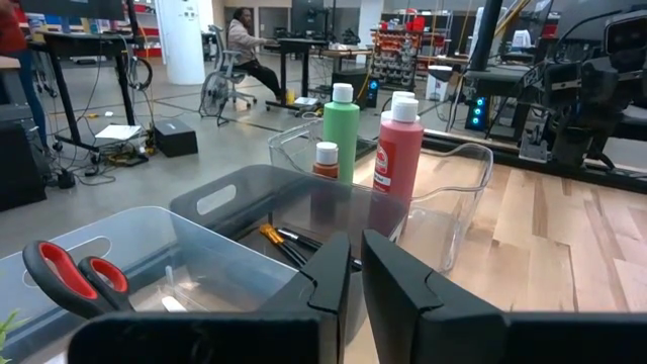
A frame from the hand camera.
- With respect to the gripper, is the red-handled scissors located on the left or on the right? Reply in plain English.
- Left, no doubt.
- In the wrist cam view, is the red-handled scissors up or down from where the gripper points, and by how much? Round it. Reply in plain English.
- The red-handled scissors is 8 cm down.
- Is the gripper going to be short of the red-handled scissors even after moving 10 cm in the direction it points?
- No
